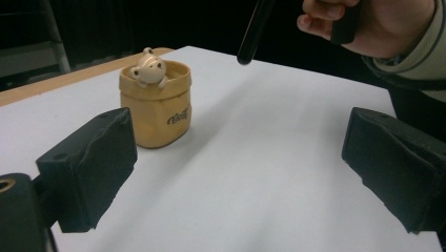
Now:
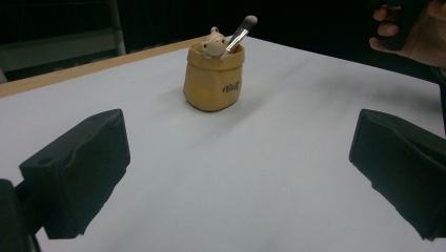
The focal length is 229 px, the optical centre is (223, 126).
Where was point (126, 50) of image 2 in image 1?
[71, 66]
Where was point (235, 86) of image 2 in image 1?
[182, 115]
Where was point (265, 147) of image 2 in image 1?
[223, 190]
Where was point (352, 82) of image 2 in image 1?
[310, 93]
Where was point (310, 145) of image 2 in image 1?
[275, 179]
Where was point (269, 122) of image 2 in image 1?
[227, 153]
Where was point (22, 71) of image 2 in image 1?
out of view
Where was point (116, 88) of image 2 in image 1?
[32, 127]
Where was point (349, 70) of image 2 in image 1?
[305, 80]
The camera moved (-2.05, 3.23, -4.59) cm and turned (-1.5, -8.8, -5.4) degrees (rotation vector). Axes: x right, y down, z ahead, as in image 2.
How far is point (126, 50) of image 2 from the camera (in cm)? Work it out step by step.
Match in image 1: (71, 66)
Lens distortion: small
With the camera's turn undone = (71, 66) rotated by (1.5, 8.8, 5.4) degrees = (122, 53)
Parallax in x = 122 - 126 = -4 px, too small to triangulate
Estimated depth ≈ 185.2 cm
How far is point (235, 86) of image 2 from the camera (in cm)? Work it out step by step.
Match in image 1: (182, 115)
Lens distortion: small
With the camera's turn undone = (182, 115) rotated by (1.5, 8.8, 5.4) degrees = (219, 107)
Parallax in y = 107 - 86 = 21 px
Pixels from centre = 107 - 126 = -19 px
Depth = (focal length * move down - pixels from centre * move ahead) / parallax = (229 * 3.23 - (-19) * (-4.59)) / 21 = (739.67 - 87.21) / 21 = 652.46 / 21 = 31.1 cm
